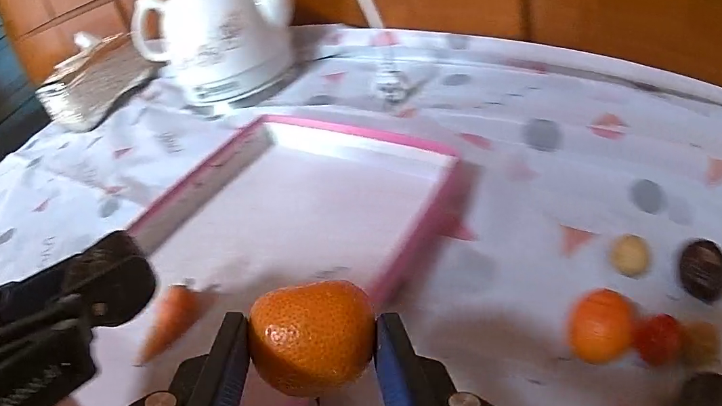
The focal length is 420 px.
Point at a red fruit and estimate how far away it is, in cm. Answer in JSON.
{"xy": [656, 342], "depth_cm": 15.0}
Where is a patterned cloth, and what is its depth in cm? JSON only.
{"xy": [584, 150], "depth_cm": 27.1}
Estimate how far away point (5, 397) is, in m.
0.08
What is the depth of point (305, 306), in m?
0.11
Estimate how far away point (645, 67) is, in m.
0.30
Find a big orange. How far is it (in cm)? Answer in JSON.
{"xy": [310, 336], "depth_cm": 10.7}
